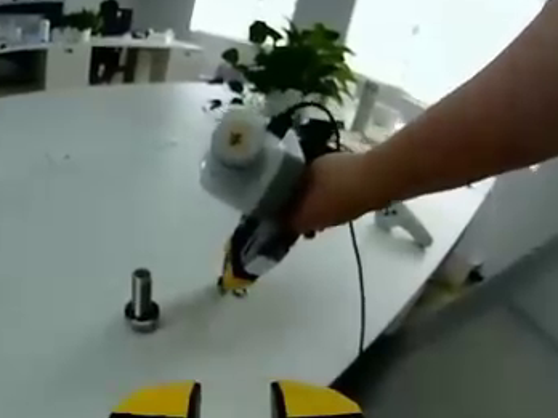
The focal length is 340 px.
The range from the camera to point column 300, row 196 is 0.285 m.
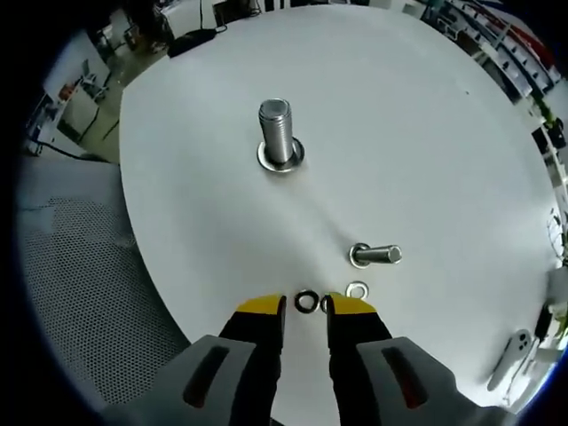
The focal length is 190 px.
The range from the camera to point column 370, row 173 is 0.158 m.
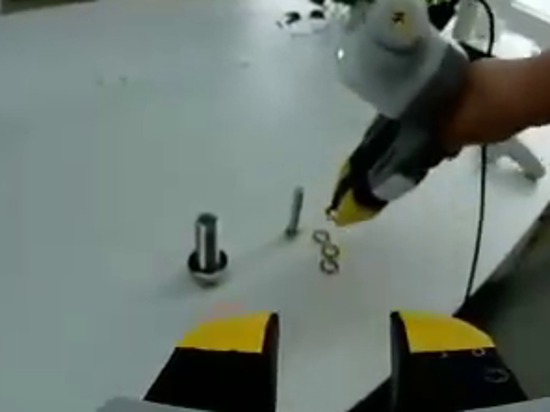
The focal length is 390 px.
The range from the camera to point column 381, row 307 is 0.349 m.
